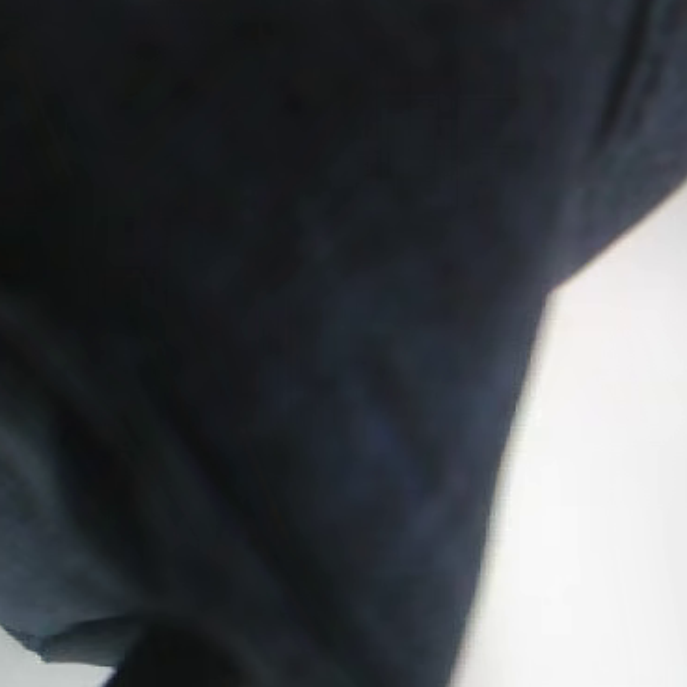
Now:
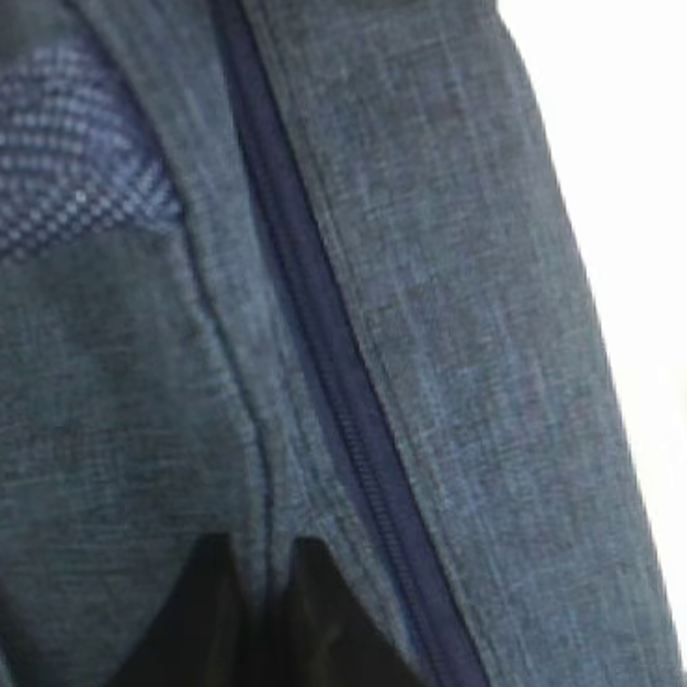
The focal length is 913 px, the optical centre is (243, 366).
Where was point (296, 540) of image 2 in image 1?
moved
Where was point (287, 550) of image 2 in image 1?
moved
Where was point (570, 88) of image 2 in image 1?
out of view
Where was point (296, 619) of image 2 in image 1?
on the gripper
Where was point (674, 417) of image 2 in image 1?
out of view
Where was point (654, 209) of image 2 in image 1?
out of view
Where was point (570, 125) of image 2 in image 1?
out of view
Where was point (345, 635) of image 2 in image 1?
on the gripper
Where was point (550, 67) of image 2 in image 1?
out of view
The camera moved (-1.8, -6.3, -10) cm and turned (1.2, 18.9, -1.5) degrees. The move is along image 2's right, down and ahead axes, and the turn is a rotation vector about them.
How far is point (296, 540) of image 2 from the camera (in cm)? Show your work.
Same point in image 1: it moved, so can't triangulate
Depth ≈ 11.3 cm
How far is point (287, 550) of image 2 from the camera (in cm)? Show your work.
Same point in image 1: it moved, so can't triangulate
Depth ≈ 11.0 cm
